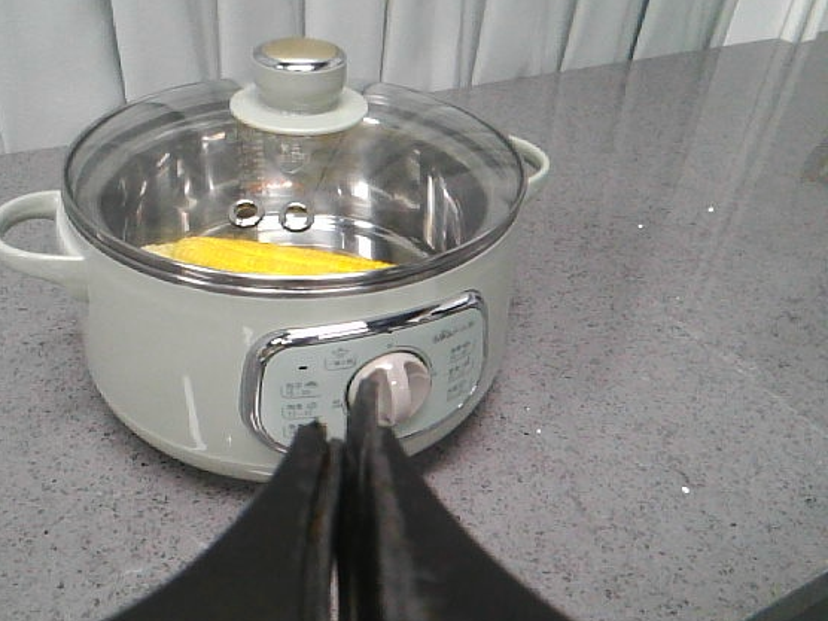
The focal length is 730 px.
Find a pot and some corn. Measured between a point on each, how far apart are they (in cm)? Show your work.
Pot: at (213, 359), depth ≈ 31.2 cm
Corn: at (234, 255), depth ≈ 39.0 cm
Gap in the image plane ≈ 5.1 cm
Depth gap = 39.0 - 31.2 = 7.8 cm
Distance = sqrt(gap in the image plane^2 + depth gap^2) = sqrt(5.1^2 + 7.8^2) = 9.3 cm
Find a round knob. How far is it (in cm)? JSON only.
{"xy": [402, 377], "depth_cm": 31.2}
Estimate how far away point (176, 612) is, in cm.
6.5
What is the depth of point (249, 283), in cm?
29.2
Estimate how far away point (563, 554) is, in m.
0.35
